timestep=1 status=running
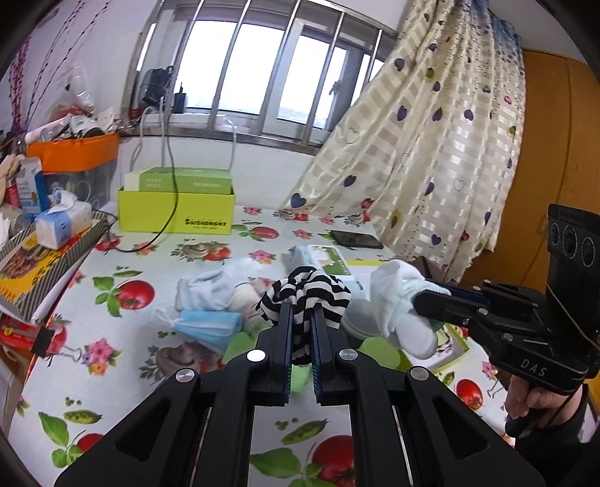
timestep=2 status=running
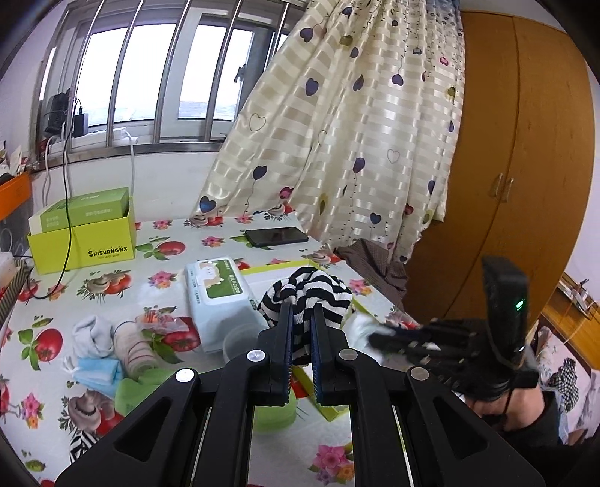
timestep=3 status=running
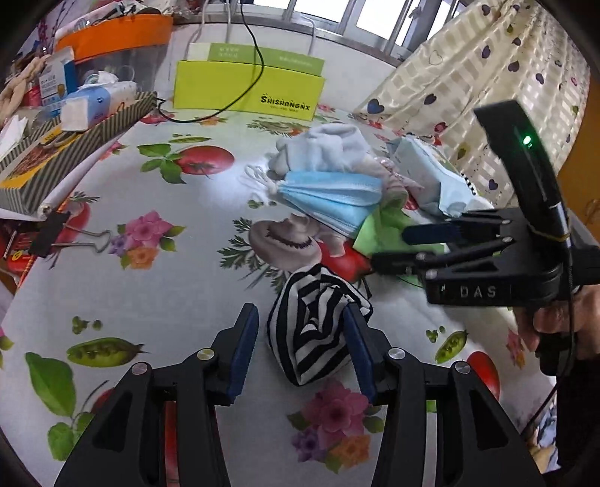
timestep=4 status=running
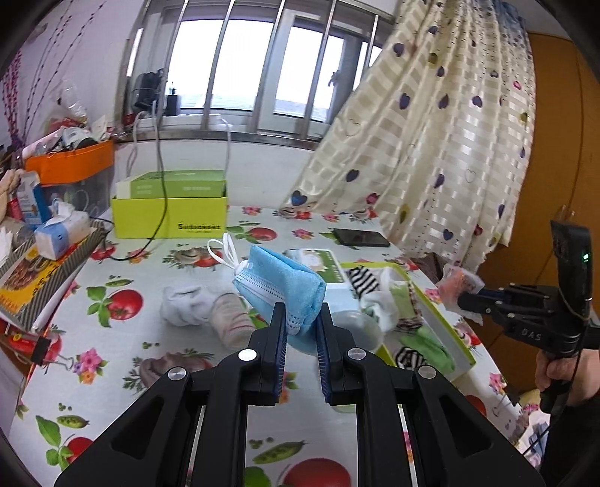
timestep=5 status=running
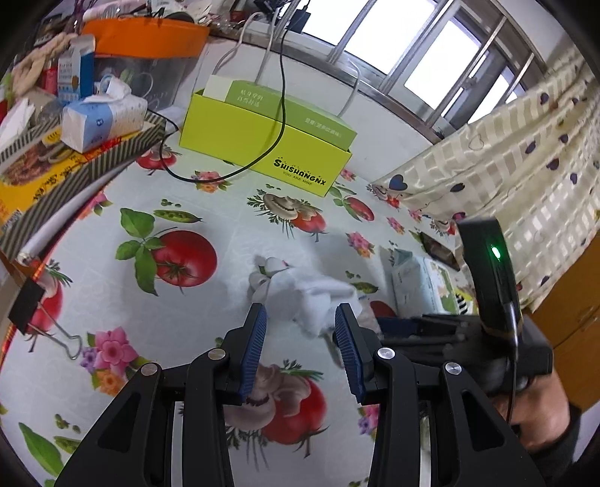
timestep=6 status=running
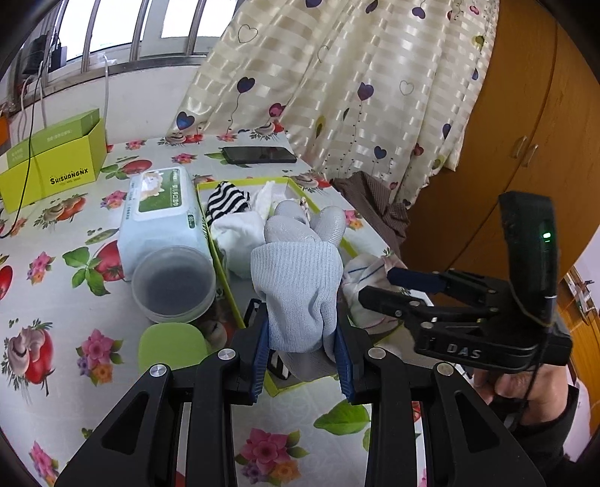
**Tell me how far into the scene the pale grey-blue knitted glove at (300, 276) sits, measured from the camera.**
around 10.0cm

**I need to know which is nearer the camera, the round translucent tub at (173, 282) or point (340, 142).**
the round translucent tub at (173, 282)

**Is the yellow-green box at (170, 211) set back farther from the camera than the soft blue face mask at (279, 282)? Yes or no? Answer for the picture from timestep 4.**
yes

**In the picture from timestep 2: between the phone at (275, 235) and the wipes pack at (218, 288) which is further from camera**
the phone

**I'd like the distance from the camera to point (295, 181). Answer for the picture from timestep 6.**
around 44.3cm

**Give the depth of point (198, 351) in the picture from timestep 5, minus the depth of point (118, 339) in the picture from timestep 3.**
6.6cm

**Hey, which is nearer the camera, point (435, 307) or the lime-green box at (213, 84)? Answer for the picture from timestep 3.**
point (435, 307)

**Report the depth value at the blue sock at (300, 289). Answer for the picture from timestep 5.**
around 16.6cm

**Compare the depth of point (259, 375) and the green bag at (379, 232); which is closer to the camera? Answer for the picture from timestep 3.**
point (259, 375)

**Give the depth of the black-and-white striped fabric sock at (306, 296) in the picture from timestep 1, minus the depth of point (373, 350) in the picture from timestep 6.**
4.8cm

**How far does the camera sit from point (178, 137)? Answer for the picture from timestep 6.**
around 47.8cm

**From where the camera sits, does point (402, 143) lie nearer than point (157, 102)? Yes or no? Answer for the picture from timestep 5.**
no

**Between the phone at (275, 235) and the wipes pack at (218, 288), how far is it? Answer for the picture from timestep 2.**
around 32.9cm

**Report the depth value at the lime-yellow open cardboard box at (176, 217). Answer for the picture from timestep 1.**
around 44.8cm

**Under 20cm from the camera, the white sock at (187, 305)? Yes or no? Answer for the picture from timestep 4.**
no

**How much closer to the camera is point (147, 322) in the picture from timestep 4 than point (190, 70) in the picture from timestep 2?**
18.8cm

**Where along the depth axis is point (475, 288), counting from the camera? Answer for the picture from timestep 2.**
around 78.4cm

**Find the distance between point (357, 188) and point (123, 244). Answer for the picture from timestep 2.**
around 78.7cm

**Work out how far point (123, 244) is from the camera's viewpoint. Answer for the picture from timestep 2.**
around 37.3cm

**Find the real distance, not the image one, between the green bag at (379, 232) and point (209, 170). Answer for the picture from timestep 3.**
around 17.2cm

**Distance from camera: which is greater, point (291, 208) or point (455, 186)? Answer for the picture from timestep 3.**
point (455, 186)

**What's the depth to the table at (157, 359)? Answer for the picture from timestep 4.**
around 22.5cm

